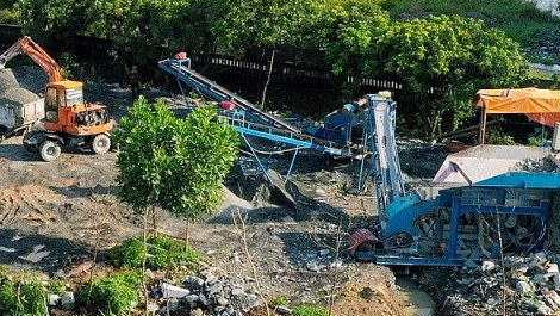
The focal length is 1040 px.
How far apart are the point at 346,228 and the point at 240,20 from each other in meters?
8.89

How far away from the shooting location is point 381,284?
18919mm

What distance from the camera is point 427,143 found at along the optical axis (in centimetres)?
2670

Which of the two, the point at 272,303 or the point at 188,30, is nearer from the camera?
the point at 272,303

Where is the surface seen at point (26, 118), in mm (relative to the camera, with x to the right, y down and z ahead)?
(-6301, -985, 25534)

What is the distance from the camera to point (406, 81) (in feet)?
87.8

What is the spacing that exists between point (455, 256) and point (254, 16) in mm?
11133

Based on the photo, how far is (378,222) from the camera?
21404 millimetres

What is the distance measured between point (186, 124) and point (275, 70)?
484 inches

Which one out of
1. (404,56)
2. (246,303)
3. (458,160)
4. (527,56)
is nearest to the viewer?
(246,303)

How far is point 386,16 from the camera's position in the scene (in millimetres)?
28407

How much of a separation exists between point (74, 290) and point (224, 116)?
7.25 meters

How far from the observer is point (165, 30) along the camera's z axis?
29738 millimetres

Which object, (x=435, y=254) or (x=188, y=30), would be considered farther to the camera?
(x=188, y=30)

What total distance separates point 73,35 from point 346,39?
9.40 m

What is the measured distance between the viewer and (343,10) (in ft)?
93.6

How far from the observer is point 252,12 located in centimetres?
2838

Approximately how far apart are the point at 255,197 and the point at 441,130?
6786 mm

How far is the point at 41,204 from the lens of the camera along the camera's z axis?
2189 centimetres

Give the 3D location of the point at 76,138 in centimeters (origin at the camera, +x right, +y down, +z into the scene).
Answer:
(-493, -47, 2498)

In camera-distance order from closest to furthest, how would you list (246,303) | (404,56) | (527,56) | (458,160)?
(246,303) → (458,160) → (404,56) → (527,56)

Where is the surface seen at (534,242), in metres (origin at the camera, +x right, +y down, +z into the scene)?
(4.77, 1.59, 19.81)
